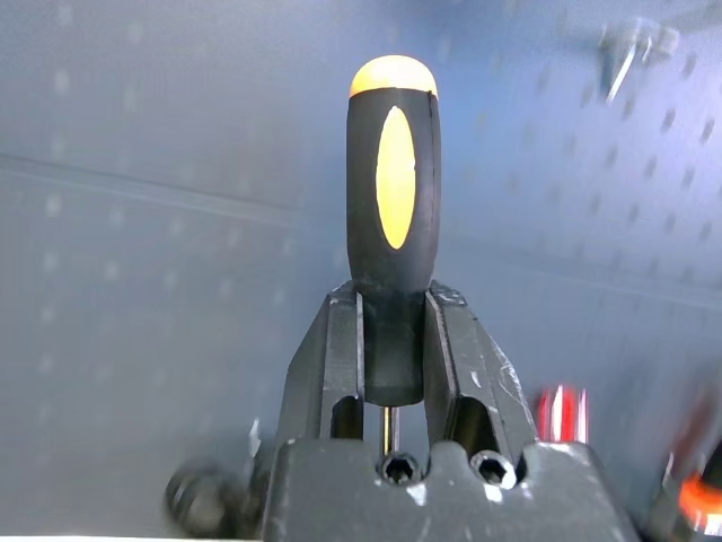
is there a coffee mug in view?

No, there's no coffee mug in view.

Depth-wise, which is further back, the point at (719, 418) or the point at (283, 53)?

the point at (719, 418)

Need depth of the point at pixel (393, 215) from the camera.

10.4 centimeters

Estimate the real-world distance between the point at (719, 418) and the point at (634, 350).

9.2 centimeters

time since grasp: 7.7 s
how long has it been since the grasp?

It's been 7.7 s since the grasp.

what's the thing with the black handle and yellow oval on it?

A screwdriver

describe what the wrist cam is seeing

A dark metal gripper is holding a black and yellow screwdriver by its handle in front of a blurry grey-blue perforated panel, with a few out-of-focus items near the edges.

